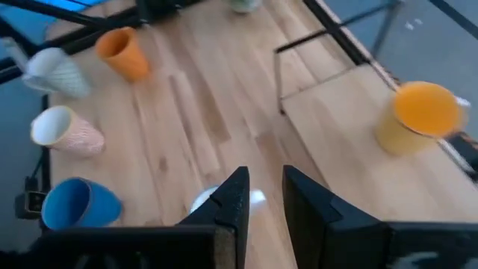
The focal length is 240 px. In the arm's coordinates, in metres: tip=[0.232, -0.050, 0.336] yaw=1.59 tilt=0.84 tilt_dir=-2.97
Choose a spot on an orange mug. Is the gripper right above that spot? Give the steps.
Orange mug: at (423, 116)
Going straight down, the gripper lands at: (283, 236)
Gap right in the image ≈ 0.200 m
Gap up in the image ≈ 0.137 m
Image right, in the arm's axes = (cos(yaw), sin(yaw)) = (cos(1.59), sin(1.59)) = (-0.019, 1.000)
Image up, in the arm's axes = (-sin(yaw), cos(yaw)) = (-1.000, -0.019)
Move = gap right × image right + gap up × image up = 0.200 × (-0.019, 1.000) + 0.137 × (-1.000, -0.019) = (-0.141, 0.197) m
Goal = tip + move = (0.232, -0.050) + (-0.141, 0.197) = (0.091, 0.147) m
Distance to move = √((-0.141)² + 0.197²) = 0.242 m
Lined up (within 0.02 m)? 0.242 ≥ 0.02, so no
